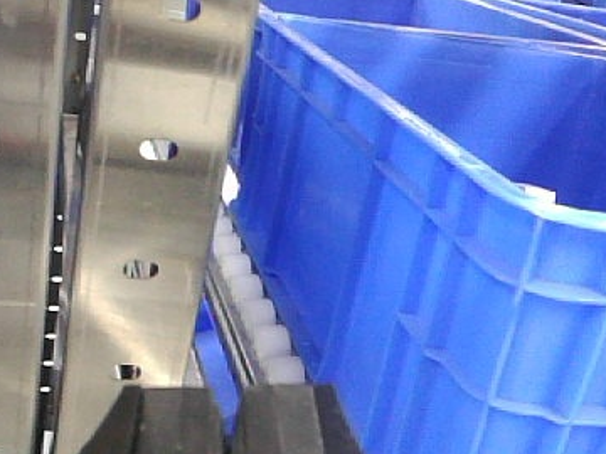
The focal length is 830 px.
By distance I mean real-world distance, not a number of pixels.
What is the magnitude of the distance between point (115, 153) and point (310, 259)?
252 mm

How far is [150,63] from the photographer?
246 millimetres

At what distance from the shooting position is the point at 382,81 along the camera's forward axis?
2.280ft

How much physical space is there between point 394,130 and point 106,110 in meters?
0.17

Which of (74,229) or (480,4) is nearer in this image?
(74,229)

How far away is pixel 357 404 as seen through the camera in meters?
0.42

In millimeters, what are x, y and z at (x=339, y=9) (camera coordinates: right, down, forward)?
(50, -298, 1139)

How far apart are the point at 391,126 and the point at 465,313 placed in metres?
0.10

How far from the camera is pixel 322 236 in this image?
479 millimetres

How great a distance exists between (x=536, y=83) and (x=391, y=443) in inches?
17.43

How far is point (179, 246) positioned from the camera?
282 mm

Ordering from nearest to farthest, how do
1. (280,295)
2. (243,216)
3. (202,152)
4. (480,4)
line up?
(202,152), (280,295), (243,216), (480,4)

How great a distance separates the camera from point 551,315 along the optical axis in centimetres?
30.4

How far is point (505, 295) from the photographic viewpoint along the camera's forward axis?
304 mm

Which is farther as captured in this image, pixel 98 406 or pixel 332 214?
pixel 332 214

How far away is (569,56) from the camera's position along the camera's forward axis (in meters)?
0.73

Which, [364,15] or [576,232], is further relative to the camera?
[364,15]

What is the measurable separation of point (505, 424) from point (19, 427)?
181 mm

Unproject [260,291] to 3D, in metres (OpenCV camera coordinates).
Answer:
(-0.029, 0.045, 0.574)

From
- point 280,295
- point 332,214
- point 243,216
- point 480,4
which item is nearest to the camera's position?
point 332,214

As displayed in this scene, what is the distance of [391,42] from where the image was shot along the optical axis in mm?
685

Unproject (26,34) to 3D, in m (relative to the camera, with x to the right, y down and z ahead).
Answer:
(-0.078, -0.055, 0.228)

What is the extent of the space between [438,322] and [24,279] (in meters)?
0.17
